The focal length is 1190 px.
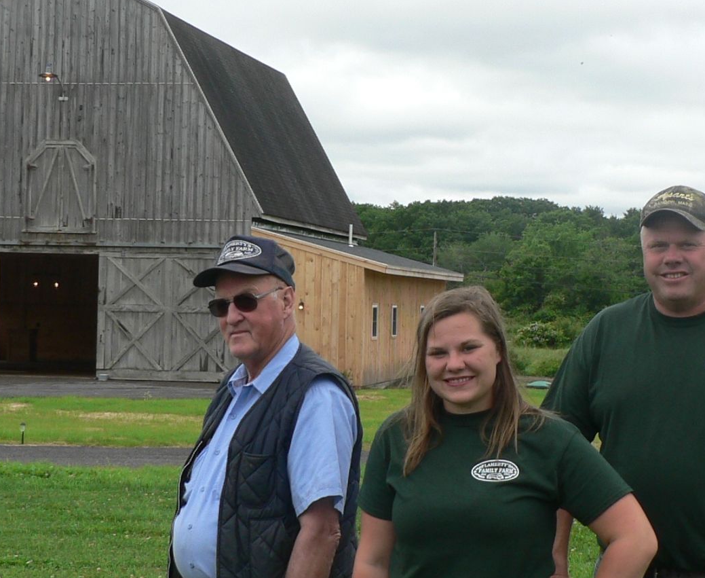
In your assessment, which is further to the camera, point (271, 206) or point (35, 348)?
point (35, 348)

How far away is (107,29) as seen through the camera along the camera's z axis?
28.7 meters

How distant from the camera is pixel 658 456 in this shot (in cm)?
355

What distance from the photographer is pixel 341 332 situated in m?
27.2

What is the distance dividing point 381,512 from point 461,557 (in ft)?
0.88

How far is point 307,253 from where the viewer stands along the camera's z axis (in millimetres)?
27348

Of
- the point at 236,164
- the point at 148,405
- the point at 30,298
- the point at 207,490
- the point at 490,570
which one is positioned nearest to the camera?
the point at 490,570

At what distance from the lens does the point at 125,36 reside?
2863 cm

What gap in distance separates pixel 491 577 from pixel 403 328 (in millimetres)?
28560

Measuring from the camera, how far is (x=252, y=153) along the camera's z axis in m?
30.6

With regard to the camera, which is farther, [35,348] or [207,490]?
[35,348]

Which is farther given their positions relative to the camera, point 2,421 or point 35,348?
point 35,348

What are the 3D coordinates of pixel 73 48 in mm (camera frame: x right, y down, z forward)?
(-6729, -5794, 28828)

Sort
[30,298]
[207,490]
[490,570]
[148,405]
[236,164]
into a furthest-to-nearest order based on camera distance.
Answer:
[30,298], [236,164], [148,405], [207,490], [490,570]

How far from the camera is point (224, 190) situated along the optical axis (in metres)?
28.5

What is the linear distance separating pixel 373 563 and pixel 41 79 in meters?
27.5

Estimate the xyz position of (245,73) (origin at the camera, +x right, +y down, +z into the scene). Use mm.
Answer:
(-3175, -6426, 35654)

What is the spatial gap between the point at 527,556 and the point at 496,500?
171 millimetres

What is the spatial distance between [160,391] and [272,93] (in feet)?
47.1

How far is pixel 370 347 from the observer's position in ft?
92.4

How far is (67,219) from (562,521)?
88.2ft

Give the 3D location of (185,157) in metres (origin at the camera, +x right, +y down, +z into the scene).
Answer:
(-3.98, -3.14, 28.51)

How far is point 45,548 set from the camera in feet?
28.2
